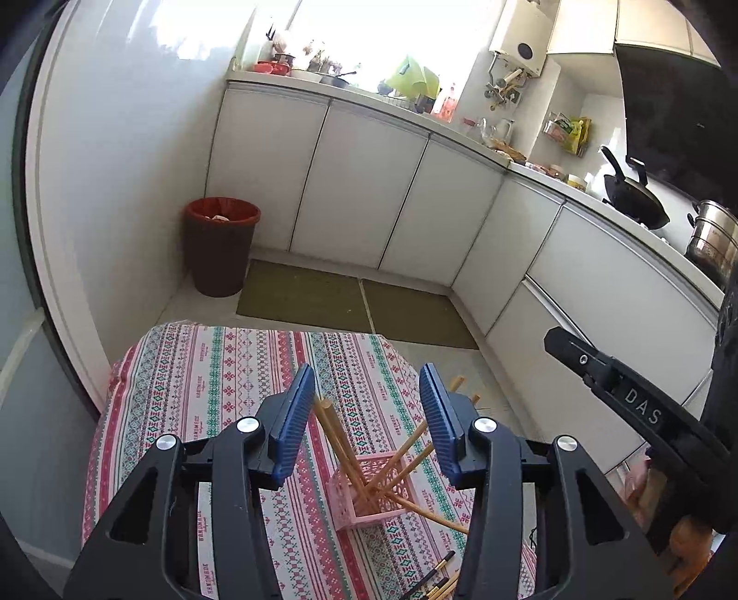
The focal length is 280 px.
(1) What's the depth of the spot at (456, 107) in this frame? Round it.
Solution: ~134 cm
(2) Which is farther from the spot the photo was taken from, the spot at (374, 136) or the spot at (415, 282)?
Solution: the spot at (415, 282)
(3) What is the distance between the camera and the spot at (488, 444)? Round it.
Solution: ~7 cm
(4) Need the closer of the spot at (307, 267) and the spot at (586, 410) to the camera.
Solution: the spot at (586, 410)
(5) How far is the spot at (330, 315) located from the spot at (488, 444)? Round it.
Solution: ~101 cm
